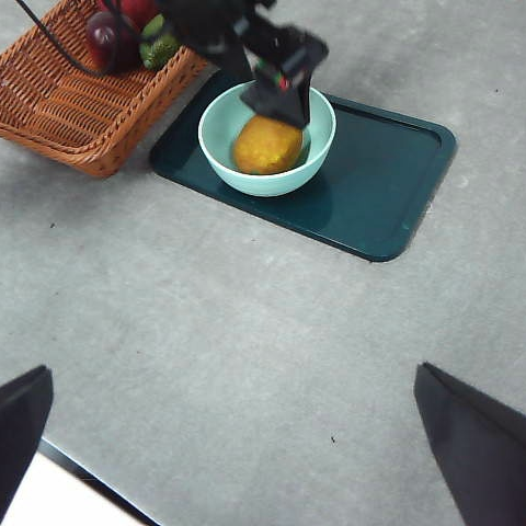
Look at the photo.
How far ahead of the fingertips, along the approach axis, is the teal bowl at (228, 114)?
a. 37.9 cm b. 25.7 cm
a.

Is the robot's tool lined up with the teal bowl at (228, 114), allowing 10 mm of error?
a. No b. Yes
a.

